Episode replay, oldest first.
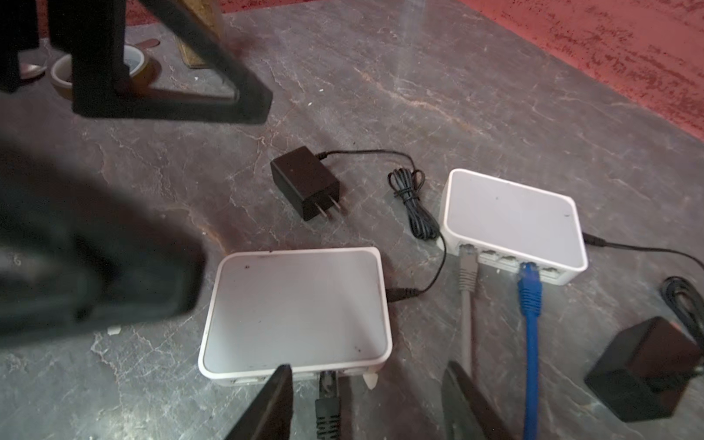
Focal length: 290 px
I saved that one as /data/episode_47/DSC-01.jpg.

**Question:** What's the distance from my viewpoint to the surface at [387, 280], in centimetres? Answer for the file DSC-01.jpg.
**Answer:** 21.2

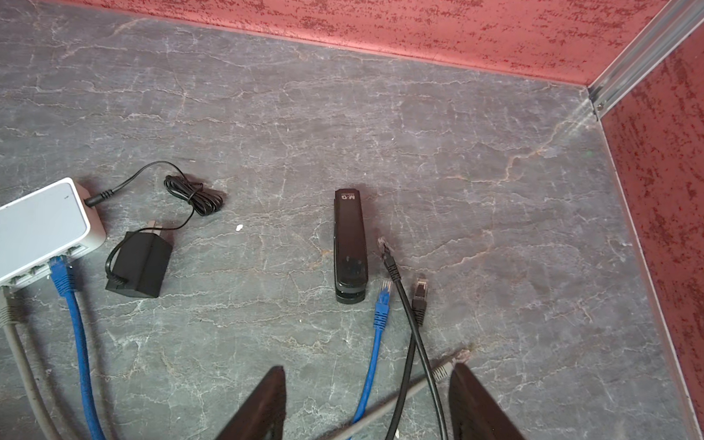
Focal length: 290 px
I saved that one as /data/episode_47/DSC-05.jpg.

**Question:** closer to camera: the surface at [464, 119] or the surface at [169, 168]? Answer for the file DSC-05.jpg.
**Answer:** surface at [169, 168]

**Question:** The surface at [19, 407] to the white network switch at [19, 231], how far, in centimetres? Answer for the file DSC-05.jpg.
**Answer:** 13.8

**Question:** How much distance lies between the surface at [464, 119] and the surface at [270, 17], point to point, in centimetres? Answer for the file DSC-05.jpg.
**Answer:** 31.5

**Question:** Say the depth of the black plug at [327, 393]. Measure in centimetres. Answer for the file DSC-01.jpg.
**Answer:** 15.7

